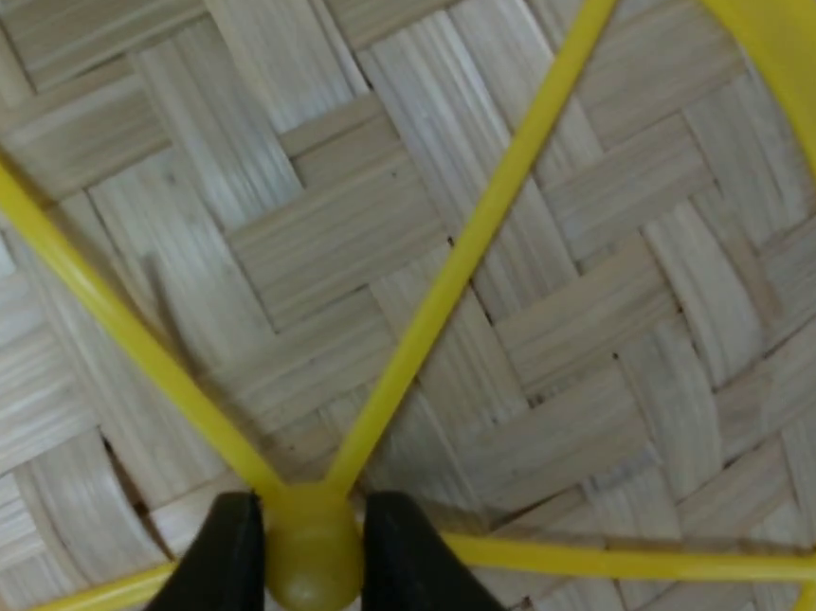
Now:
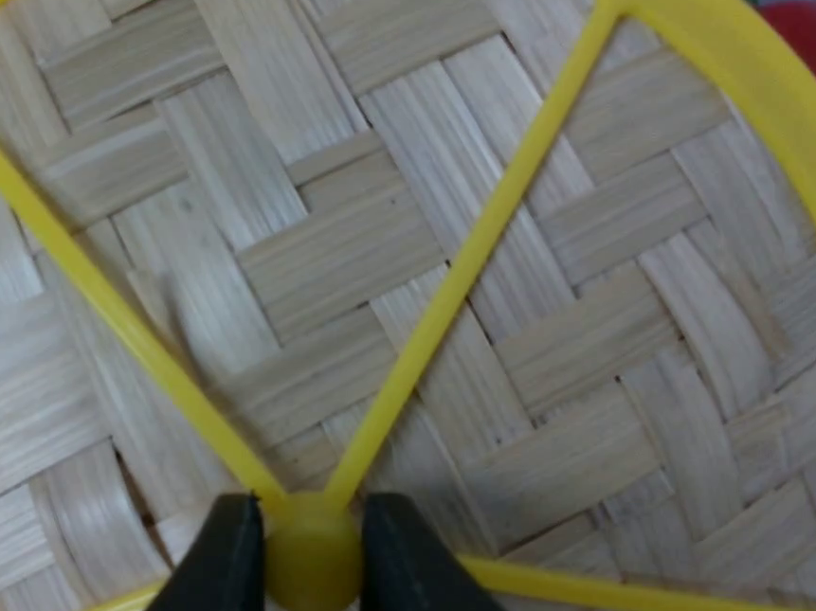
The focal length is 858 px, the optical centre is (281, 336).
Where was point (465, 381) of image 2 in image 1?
moved
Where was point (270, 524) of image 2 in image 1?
moved
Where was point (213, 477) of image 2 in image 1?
moved
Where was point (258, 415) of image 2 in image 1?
moved
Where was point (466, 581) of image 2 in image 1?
on the gripper
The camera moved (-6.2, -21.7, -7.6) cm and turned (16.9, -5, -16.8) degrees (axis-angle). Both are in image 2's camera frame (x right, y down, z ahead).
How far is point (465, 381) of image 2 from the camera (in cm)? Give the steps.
In image 1: it moved, so can't triangulate
Estimated depth ≈ 13.3 cm
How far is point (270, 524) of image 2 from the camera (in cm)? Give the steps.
In image 1: it moved, so can't triangulate
Estimated depth ≈ 12.1 cm
